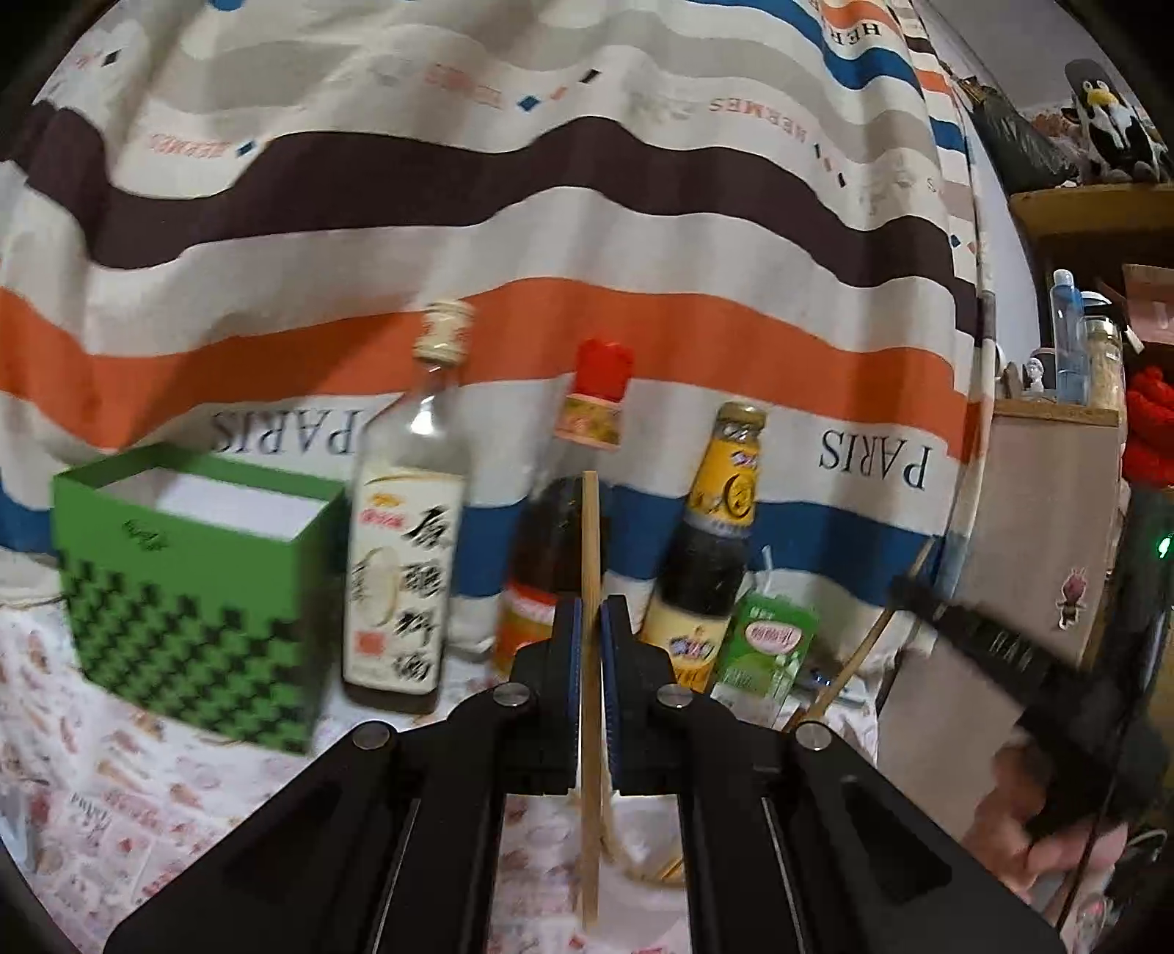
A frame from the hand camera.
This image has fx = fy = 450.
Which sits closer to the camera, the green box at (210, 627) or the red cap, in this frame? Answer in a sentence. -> That's the green box.
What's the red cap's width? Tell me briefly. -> Close to 3.5 cm.
